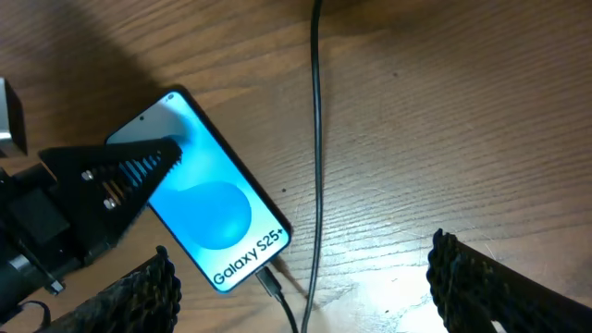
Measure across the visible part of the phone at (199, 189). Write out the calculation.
Real size: about 16.2 cm
Edges: (141, 113), (259, 266)
Apparent size = sqrt((259 - 141)^2 + (266 - 113)^2) = 193 px
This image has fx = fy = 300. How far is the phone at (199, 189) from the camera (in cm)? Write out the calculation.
Depth = focal length * real size / apparent size = 300 * 16.2 / 193 = 25.2 cm
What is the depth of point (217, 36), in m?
0.23
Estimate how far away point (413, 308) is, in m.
0.24
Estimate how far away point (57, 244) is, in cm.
15.9
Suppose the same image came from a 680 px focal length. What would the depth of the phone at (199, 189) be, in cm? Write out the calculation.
Depth = focal length * real size / apparent size = 680 * 16.2 / 193 = 57.1 cm
